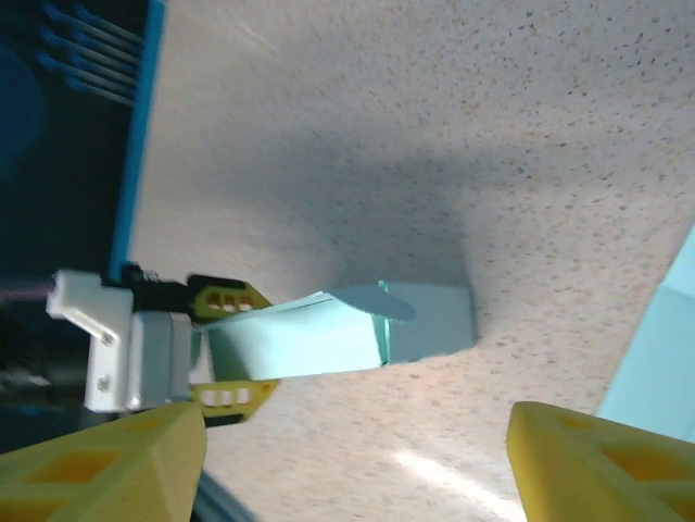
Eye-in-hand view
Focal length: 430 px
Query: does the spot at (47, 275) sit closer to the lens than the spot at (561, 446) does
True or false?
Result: False.
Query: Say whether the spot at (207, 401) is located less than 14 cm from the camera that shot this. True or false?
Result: False.
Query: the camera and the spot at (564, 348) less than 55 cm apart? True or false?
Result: True.
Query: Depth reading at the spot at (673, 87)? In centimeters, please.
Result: 22
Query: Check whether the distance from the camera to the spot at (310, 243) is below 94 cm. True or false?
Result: True.
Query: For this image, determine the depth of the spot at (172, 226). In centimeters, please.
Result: 59
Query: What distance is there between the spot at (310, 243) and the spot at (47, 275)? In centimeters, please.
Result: 54
